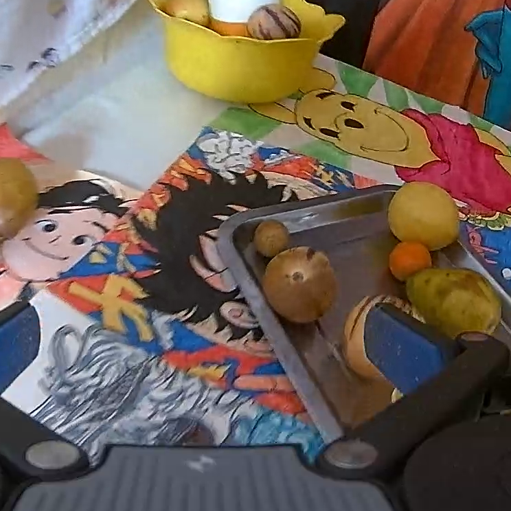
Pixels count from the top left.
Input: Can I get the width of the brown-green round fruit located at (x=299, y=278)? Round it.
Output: roughly 5cm
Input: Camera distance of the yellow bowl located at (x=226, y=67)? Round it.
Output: roughly 50cm
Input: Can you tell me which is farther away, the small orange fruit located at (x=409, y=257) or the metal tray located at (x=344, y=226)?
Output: the metal tray
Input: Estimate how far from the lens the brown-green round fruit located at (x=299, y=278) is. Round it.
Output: roughly 31cm
